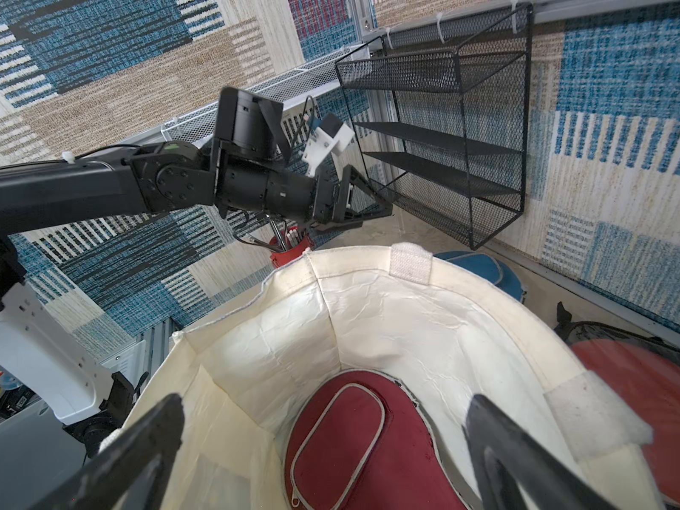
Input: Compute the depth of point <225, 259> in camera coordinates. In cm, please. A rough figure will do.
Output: It's about 76 centimeters away.
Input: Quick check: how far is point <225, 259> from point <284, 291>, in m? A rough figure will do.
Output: That's roughly 0.53 meters.
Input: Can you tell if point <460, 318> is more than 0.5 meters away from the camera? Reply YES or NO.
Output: NO
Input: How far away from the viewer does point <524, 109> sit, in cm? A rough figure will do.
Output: Its depth is about 44 centimeters.
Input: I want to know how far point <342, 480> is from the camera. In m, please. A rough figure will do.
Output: That's 0.32 meters.
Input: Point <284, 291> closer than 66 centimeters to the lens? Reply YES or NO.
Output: YES
